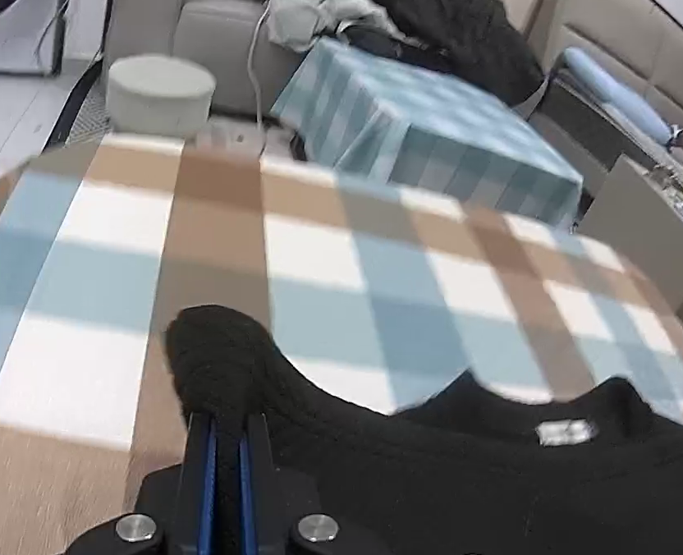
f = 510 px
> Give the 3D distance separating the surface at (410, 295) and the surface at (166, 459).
about 218 millimeters
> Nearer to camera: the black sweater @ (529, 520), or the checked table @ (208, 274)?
the black sweater
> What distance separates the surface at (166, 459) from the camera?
about 203 millimeters
